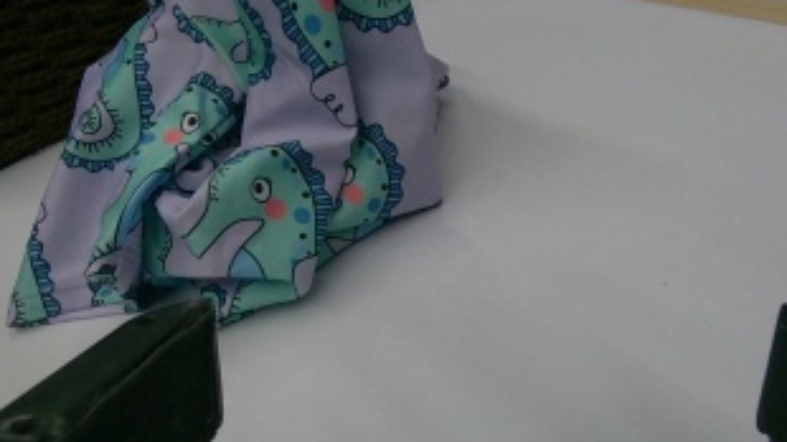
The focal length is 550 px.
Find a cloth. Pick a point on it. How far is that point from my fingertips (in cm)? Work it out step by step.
Where the fingertips would meet: pixel (476, 306), depth ≈ 11.2 cm
Cloth: pixel (250, 133), depth ≈ 22.5 cm
Forward = object depth − fingertip depth = 22.5 − 11.2 = 11.3 cm
Right of the fingertips ≈ -8.4 cm
Down from the fingertips ≈ -6.4 cm
Straight-line distance = √(forward² + right² + down²) = √(11.3² + (-8.4)² + (-6.4)²) = 15.5 cm
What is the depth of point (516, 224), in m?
0.251
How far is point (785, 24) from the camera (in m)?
0.382
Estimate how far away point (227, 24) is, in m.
0.222
